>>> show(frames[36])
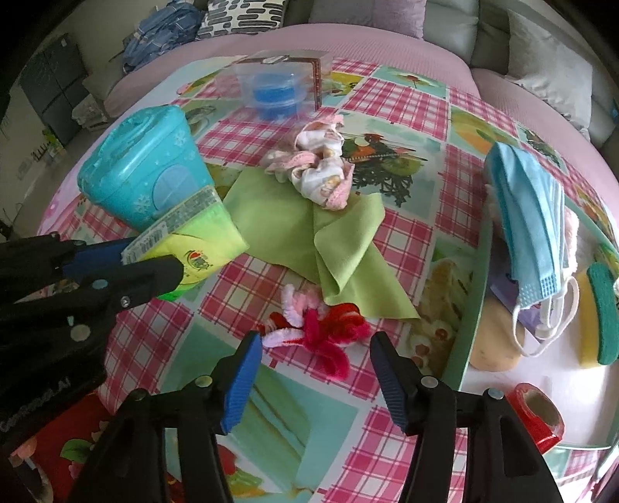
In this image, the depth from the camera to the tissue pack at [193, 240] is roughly 0.11 metres.
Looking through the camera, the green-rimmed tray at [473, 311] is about 0.11 metres away.
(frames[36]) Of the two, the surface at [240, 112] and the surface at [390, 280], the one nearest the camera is the surface at [390, 280].
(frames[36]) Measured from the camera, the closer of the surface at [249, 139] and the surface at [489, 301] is the surface at [489, 301].
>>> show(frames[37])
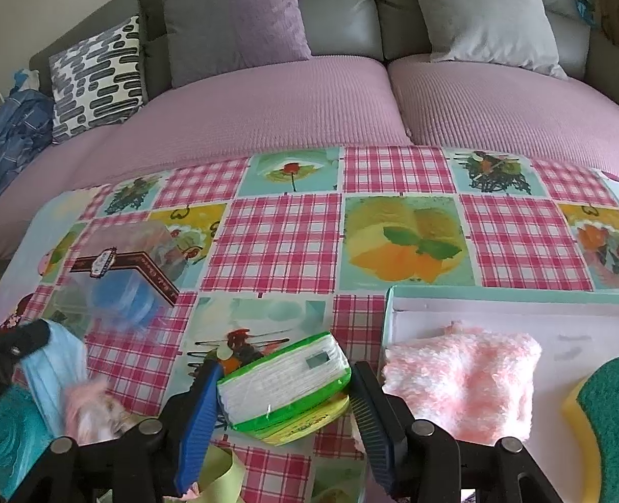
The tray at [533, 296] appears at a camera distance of 0.18 metres.
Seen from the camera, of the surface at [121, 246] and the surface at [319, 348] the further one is the surface at [121, 246].
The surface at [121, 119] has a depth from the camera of 0.83 metres.
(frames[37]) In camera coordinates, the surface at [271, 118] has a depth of 0.49 metres.
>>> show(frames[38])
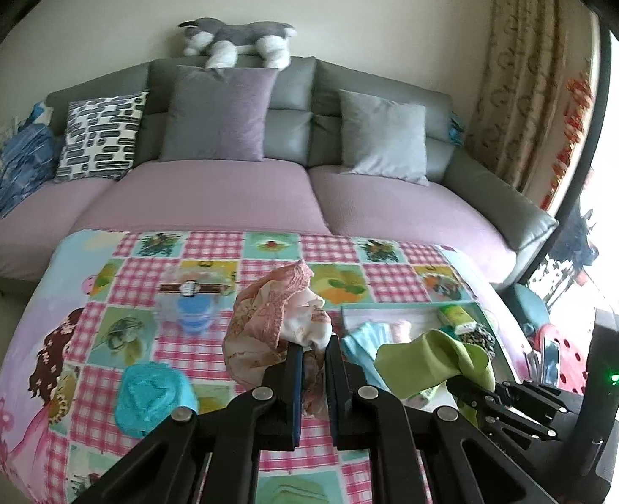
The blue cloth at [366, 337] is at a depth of 0.30 metres.
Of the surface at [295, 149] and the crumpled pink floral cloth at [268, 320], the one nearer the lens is the crumpled pink floral cloth at [268, 320].
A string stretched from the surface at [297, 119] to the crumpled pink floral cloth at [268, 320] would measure 1.10 metres.
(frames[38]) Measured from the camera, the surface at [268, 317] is 0.12 metres away.
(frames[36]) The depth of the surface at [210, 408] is 0.06 metres.
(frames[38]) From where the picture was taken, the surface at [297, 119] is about 1.02 metres away.
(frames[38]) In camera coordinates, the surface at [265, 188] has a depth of 0.77 metres.
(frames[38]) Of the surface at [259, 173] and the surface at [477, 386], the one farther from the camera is the surface at [259, 173].
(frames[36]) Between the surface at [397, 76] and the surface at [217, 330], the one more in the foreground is the surface at [217, 330].
